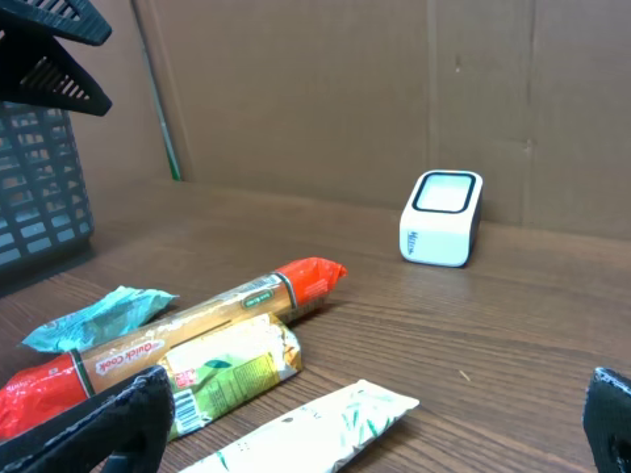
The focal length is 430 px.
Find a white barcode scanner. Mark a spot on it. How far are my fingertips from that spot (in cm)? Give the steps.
Where the fingertips would meet: pixel (375, 391), depth ≈ 9.5 cm
White barcode scanner: pixel (439, 218), depth ≈ 52.3 cm
Forward = object depth - fingertip depth = 52.3 - 9.5 = 42.8 cm
Right of the fingertips ≈ 7.8 cm
Down from the fingertips ≈ -5.5 cm
Straight-line distance = √(forward² + right² + down²) = √(42.8² + 7.8² + (-5.5)²) = 43.9 cm
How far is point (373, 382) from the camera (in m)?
0.36
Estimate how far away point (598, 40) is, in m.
0.50
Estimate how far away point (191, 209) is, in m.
0.82
